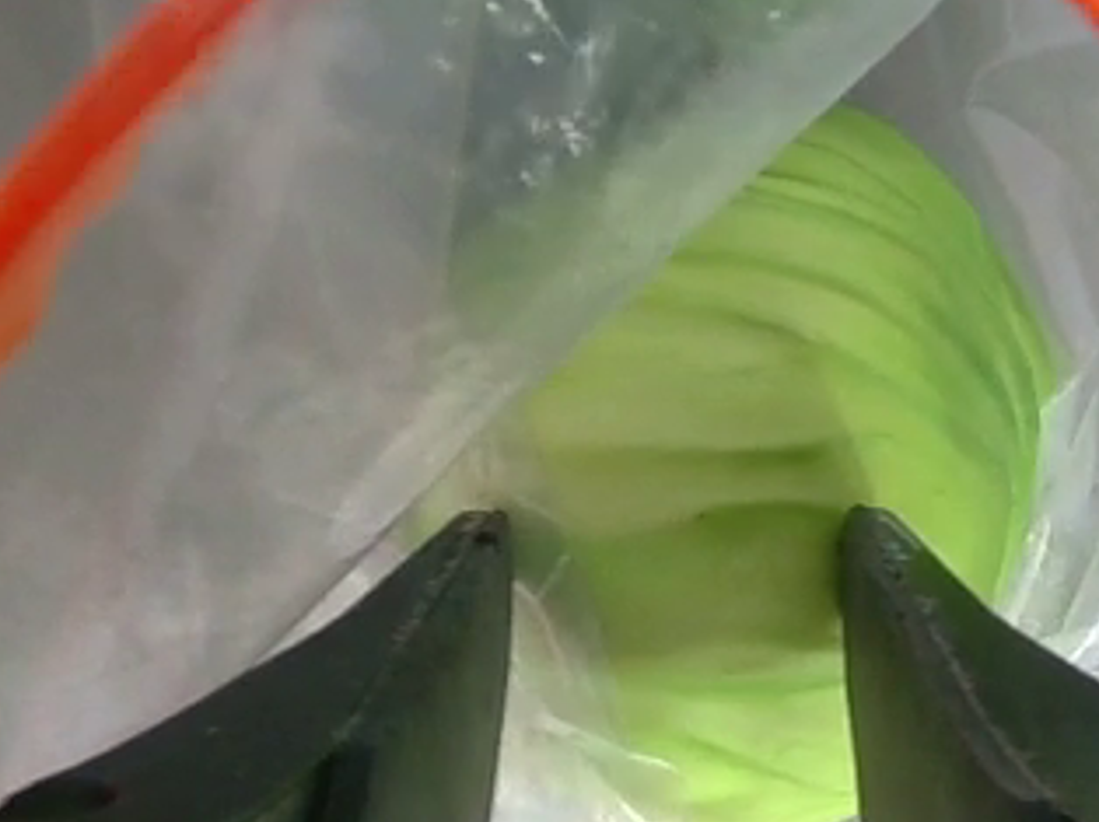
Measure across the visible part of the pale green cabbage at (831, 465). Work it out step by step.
Real span ≈ 6.7 cm
Opposite edges: (610, 687), (1016, 282)
Span in the image = √((1016 − 610)² + (687 − 282)²) = 573 px
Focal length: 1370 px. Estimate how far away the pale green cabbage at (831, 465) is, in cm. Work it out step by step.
Depth = focal length × real span ÷ span in the image = 1370 × 6.7 ÷ 573 = 16.0 cm
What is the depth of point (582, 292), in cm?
15.3
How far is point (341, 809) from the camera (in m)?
0.08
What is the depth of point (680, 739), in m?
0.15
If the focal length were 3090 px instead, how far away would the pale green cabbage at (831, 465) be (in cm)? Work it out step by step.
Depth = focal length × real span ÷ span in the image = 3090 × 6.7 ÷ 573 = 36.1 cm
